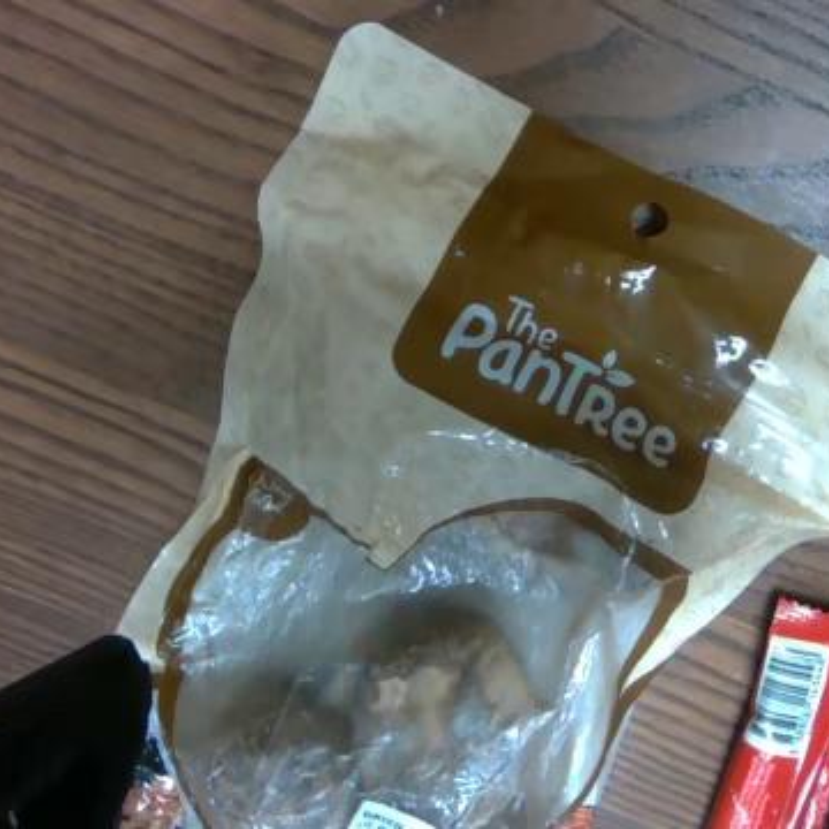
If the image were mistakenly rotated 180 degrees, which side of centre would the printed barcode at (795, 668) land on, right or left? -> Left.
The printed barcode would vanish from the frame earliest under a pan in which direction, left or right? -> Left.
